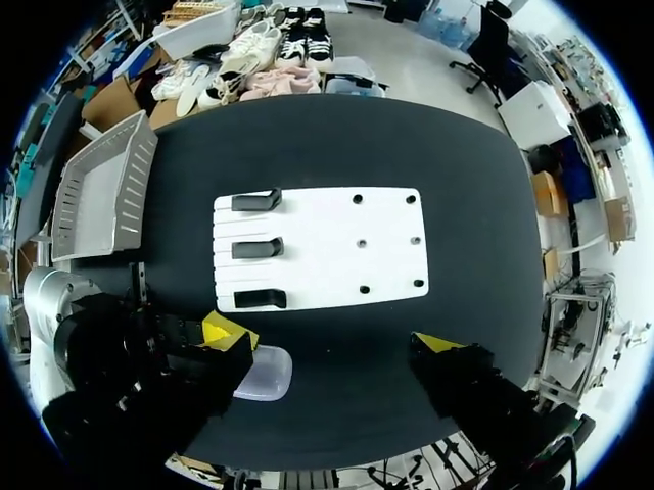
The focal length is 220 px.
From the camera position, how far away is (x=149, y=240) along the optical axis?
0.853 ft

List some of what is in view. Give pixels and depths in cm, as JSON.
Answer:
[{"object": "case", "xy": [261, 373], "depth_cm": 11.0}]

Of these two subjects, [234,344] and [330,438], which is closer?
[234,344]

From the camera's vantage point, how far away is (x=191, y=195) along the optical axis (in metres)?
0.271

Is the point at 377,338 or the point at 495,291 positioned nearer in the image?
the point at 377,338

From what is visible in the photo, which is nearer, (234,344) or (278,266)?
(234,344)

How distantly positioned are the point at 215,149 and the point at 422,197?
13.29 inches

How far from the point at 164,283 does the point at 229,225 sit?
0.487 ft

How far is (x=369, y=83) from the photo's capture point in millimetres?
865

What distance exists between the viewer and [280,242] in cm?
23.7

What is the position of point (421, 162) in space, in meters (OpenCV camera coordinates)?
(0.148, -0.154, 0.309)

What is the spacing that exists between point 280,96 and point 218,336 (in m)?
0.374

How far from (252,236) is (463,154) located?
1.296ft

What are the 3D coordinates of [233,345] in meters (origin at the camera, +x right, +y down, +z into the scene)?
(-0.042, 0.038, 0.080)

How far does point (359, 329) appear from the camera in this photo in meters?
0.287

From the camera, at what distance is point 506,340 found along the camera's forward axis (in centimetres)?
31.8

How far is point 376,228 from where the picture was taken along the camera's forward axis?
0.944 feet

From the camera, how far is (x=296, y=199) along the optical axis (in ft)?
0.913
